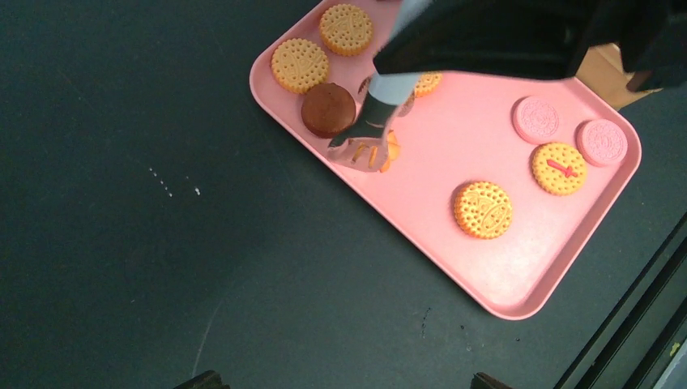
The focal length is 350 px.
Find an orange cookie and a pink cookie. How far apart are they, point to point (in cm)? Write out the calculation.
Orange cookie: pixel (483, 210), depth: about 28.6 cm
Pink cookie: pixel (602, 141), depth: about 31.5 cm
Difference in the image plane: about 13.4 cm
Depth difference = 31.5 - 28.6 = 2.9 cm
Straight-line distance = sqrt(difference in the image plane^2 + depth difference^2) = sqrt(13.4^2 + 2.9^2) = 13.7 cm
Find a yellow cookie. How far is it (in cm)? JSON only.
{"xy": [559, 166], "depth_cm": 30.5}
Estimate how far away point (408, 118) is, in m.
0.306
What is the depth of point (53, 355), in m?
0.246
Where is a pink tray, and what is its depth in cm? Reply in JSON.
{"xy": [463, 146], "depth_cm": 30.6}
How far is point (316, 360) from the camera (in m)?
0.262
